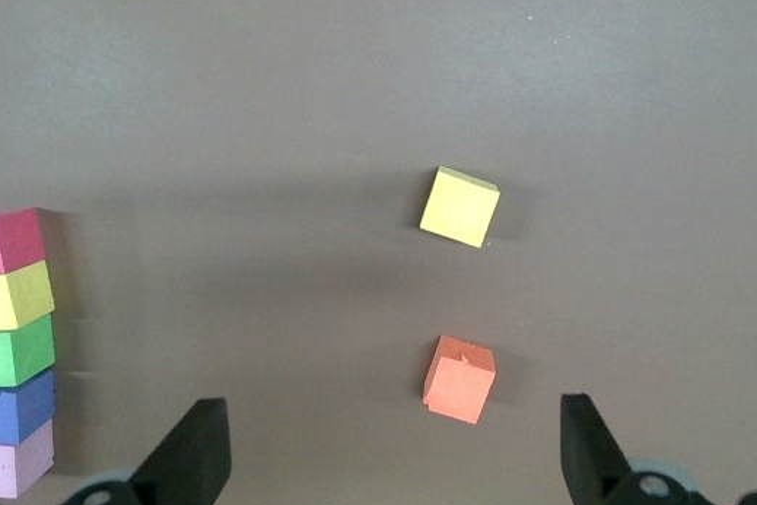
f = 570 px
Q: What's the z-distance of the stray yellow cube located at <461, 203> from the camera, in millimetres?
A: 545 mm
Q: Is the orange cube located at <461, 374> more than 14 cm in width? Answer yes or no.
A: no
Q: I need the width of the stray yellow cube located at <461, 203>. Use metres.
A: 0.060 m
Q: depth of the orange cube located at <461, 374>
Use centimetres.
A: 57.3 cm
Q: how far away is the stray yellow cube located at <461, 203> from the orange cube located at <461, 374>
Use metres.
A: 0.176 m
